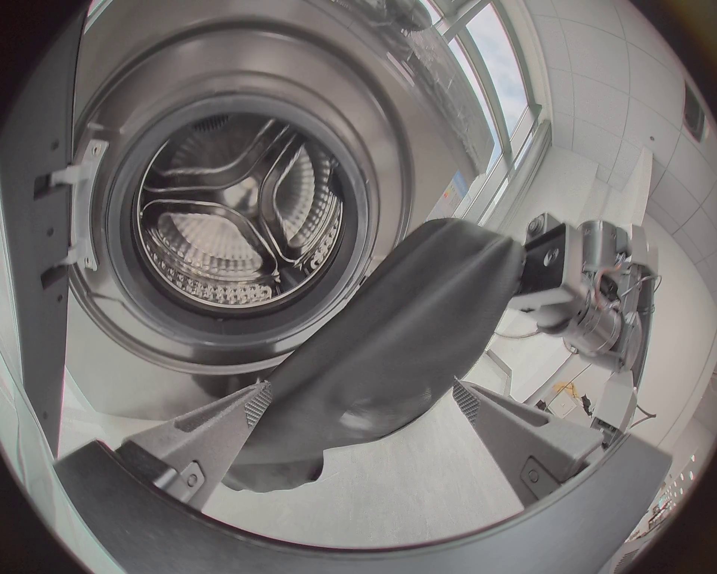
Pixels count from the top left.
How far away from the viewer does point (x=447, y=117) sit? It's 197 mm away.
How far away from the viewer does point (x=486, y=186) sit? It's 1576 mm away.
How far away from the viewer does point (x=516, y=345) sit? It's 1771 mm away.
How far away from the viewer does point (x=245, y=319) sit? It's 299 mm away.
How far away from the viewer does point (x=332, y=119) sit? It's 158 mm away.
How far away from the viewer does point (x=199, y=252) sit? It's 386 mm away.
